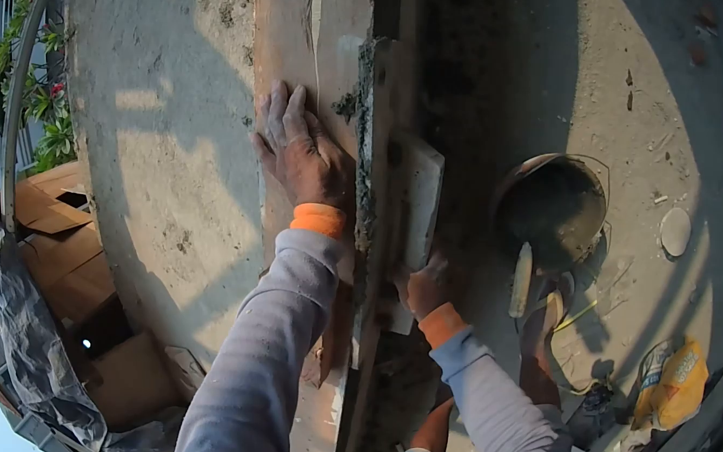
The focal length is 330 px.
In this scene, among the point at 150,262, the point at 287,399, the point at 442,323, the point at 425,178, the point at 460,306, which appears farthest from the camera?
the point at 460,306

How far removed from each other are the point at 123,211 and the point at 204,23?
1.699 feet

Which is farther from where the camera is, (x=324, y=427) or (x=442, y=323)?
(x=324, y=427)

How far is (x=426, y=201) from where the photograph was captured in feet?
1.252

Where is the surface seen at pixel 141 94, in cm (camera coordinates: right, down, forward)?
(-41.4, -27.6, 51.3)

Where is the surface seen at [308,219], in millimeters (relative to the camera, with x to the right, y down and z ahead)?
(-54, -7, 338)

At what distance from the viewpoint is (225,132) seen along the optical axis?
49.6cm

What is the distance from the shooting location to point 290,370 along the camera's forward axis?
26.2cm

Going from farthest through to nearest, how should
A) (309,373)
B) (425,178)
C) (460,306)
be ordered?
(460,306)
(309,373)
(425,178)

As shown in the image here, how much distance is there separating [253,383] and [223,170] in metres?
0.399

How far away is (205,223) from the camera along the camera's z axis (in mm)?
590

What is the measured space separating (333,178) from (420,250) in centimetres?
15.3

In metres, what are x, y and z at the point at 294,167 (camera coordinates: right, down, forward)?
(-0.066, -0.059, 0.328)

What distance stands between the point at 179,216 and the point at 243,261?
177 mm

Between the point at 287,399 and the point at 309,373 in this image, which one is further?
the point at 309,373

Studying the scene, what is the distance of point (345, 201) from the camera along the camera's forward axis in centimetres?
34.8

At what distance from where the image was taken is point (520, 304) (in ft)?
1.837

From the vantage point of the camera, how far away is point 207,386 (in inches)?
8.97

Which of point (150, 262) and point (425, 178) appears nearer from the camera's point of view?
point (425, 178)

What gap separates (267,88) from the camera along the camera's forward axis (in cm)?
35.1

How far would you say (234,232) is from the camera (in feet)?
1.888

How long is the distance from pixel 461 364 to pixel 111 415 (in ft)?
3.403

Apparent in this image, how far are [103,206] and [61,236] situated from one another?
94.6cm
